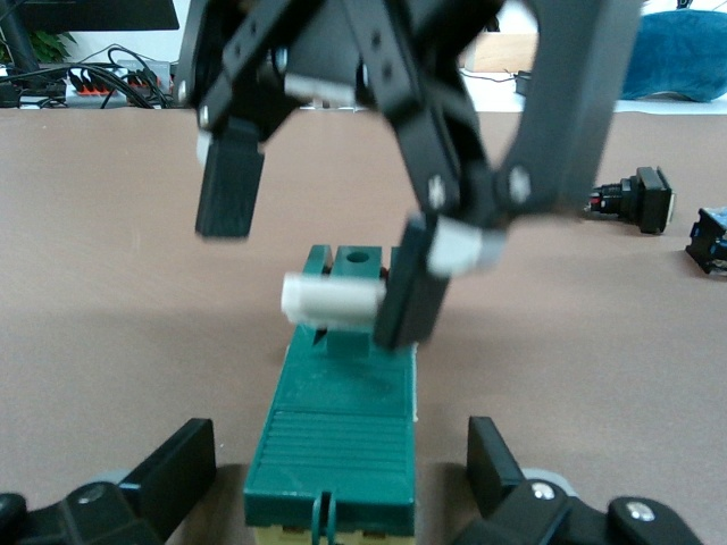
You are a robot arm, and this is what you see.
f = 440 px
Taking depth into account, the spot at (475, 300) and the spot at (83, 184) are 36 cm apart.
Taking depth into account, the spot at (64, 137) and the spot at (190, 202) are 30 cm apart.
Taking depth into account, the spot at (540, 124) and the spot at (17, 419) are 20 cm apart.
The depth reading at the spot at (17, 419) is 17 cm.
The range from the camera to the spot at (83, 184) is 39 cm.
